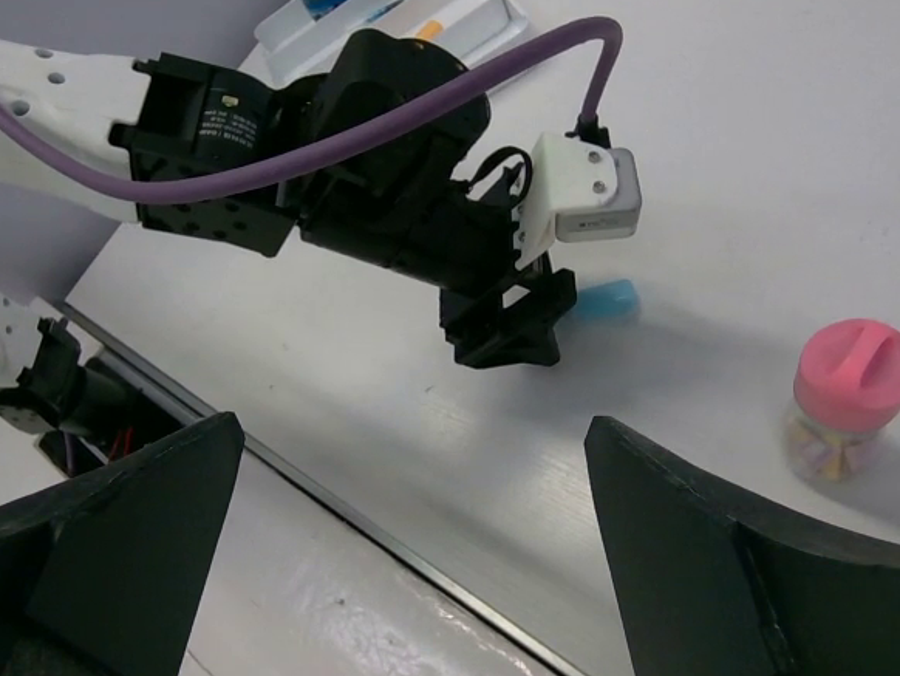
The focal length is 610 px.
Input: How far to the left or right of where the gripper is pointing is the glue stick at (849, 398)? Reply in plain English.
Output: Roughly 17.2 cm to the right.
Input: From the tips of the fingers, how far forward along the approach axis is the glue stick at (849, 398)? Reply in plain English.
Output: Around 6.0 cm forward.
